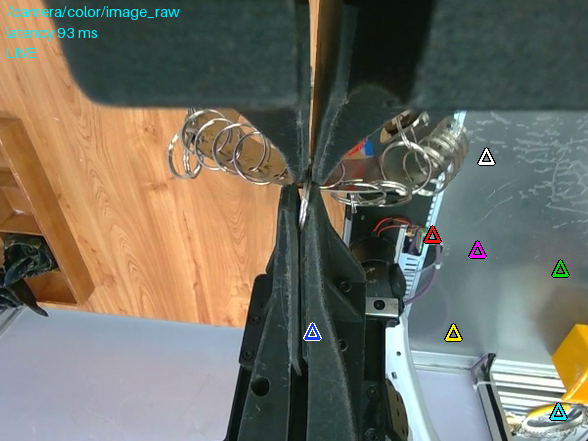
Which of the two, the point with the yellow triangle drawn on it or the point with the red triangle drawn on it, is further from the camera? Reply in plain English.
The farther one is the point with the yellow triangle drawn on it.
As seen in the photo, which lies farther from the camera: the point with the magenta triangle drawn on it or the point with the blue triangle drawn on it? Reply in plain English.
That would be the point with the magenta triangle drawn on it.
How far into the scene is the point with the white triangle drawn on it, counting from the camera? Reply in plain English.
It's roughly 19.0 inches from the lens.
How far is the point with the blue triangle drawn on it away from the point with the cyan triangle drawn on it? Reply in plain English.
They're about 35.8 inches apart.
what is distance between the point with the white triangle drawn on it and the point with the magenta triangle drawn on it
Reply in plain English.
Straight line: 6.2 inches.
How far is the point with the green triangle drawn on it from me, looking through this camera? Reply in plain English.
Estimated at 22.5 inches.
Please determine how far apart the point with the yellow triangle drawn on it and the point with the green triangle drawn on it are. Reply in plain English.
About 8.3 inches, straight-line.
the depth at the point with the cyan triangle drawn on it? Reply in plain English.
30.8 inches or so.
